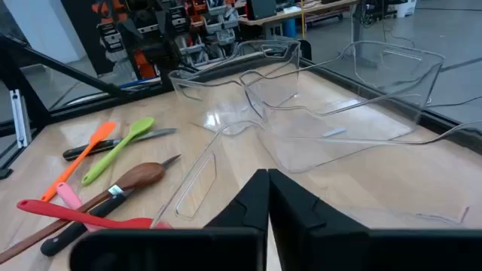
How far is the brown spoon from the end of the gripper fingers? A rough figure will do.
296 mm
